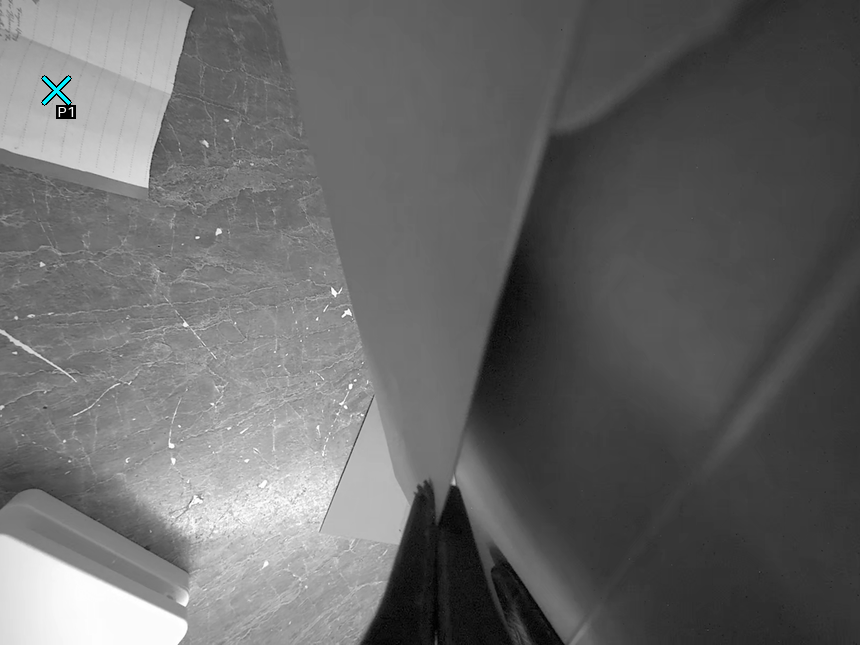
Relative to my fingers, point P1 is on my left.
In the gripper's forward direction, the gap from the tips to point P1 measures nine inches.
